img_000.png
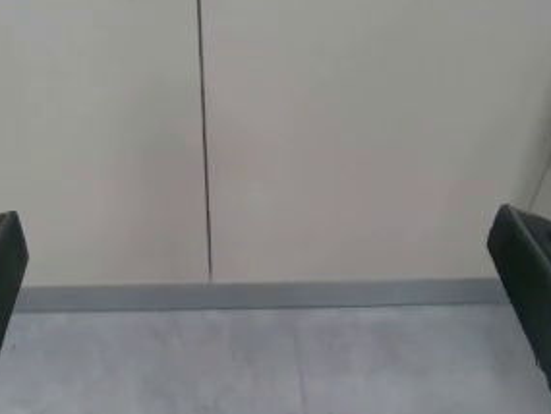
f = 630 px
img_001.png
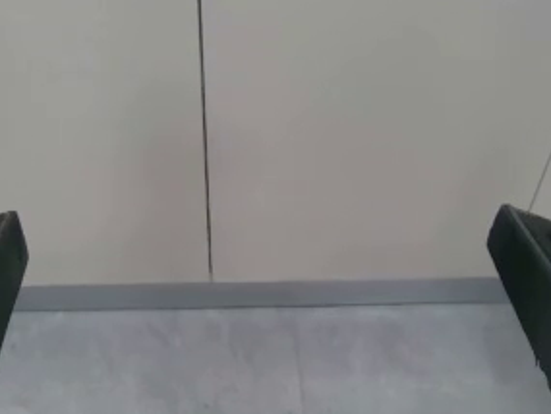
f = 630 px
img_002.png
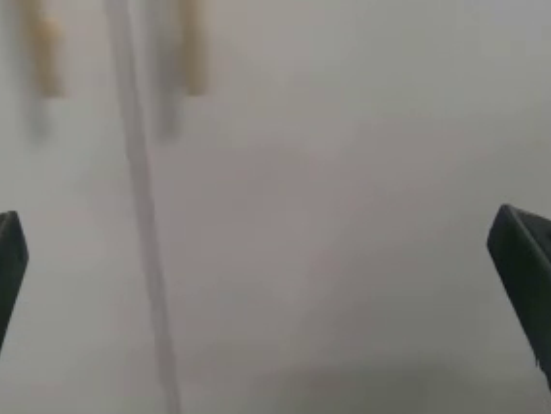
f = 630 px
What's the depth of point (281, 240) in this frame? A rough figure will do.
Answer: 48 cm
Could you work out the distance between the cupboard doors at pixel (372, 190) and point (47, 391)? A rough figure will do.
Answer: 36 cm
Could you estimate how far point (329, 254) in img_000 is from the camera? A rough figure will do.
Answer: 91 cm
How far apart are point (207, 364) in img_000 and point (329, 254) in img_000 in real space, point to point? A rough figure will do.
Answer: 25 cm
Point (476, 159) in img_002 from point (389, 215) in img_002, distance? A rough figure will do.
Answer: 7 cm
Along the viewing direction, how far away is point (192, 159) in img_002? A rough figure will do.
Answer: 42 cm
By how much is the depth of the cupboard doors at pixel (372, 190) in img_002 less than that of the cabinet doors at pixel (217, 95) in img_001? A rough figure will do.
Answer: 27 cm
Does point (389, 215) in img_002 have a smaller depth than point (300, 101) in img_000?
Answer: yes
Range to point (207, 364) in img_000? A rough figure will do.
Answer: 95 cm
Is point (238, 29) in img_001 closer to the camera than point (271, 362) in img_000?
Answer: yes
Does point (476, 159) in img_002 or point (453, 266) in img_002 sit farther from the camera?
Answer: point (453, 266) in img_002
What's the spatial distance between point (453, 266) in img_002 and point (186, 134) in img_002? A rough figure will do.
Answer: 24 cm
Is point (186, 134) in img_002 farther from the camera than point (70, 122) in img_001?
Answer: no
